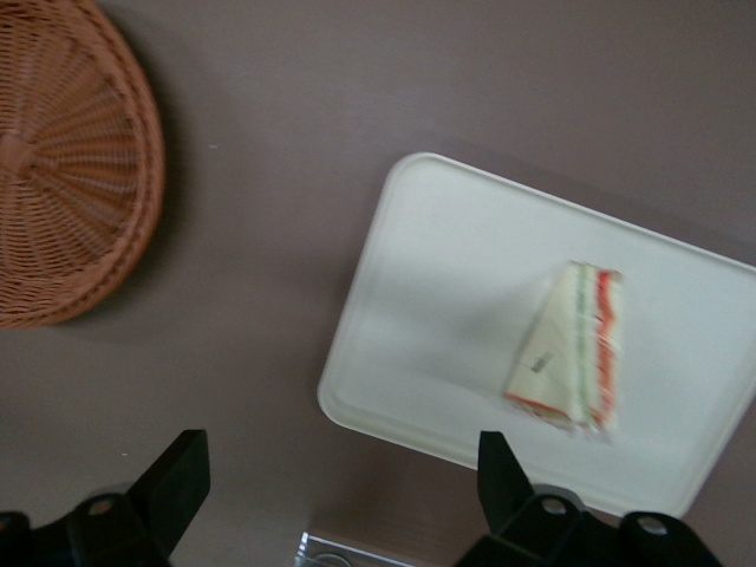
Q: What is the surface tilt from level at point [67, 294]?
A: Approx. 57 deg.
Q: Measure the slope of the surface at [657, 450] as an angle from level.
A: Approx. 0 deg.
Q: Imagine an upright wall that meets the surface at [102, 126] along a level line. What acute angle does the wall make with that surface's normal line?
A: Approx. 3 deg.
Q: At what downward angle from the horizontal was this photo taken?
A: Approx. 78 deg.
